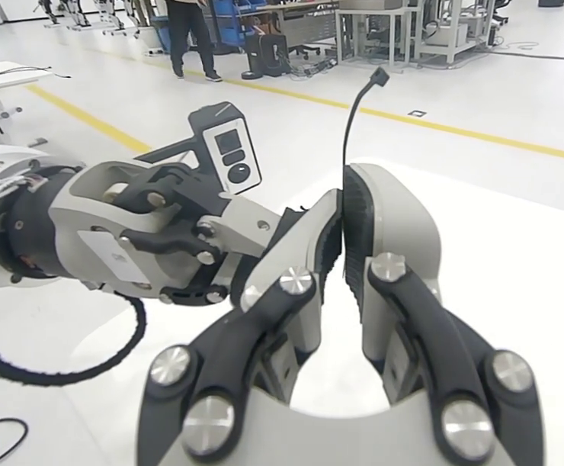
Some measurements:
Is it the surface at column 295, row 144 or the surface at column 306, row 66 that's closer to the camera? surface at column 295, row 144
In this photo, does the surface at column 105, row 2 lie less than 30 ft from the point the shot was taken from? Yes
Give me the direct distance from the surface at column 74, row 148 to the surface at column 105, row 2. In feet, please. 15.3
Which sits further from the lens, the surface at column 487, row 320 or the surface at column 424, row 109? surface at column 424, row 109
